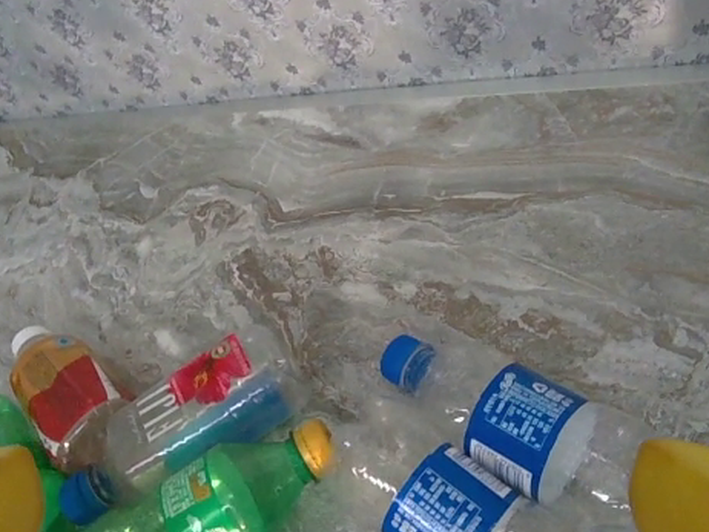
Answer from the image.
1. To check whether a tray fits between them, you run a ruler from the blue cap at x=405, y=362 toward the bottle at x=211, y=518. Which way in the picture does it point, left or right?
1) left
2) right
1
2. After turning this image 90 degrees to the right, is the bottle at x=211, y=518 in the top or bottom half?
1) bottom
2) top
2
3. Camera's-eye view: which sideways move, right or left, would risk hitting the blue cap at x=405, y=362?
1) left
2) right
2
